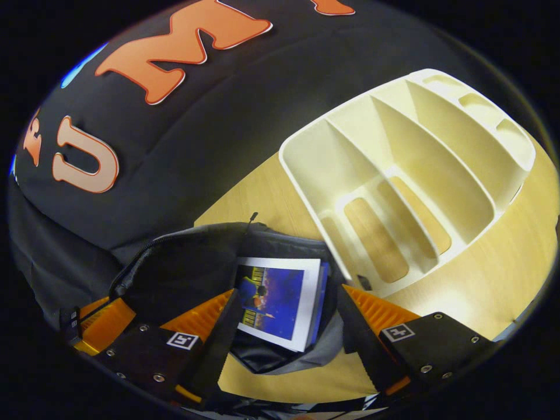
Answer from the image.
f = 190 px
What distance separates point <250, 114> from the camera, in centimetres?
41.9

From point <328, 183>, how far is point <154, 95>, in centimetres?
44.6

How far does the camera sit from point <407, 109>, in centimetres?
19.7

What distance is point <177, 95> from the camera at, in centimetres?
30.3

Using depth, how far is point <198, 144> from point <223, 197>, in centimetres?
25.3

